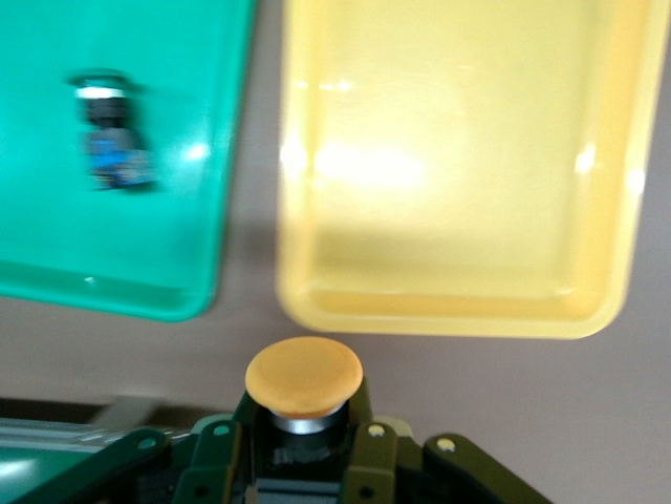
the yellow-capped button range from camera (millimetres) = 137
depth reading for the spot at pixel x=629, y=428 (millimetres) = 358
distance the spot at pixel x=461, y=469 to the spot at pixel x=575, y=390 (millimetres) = 314
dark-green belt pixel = not in this picture
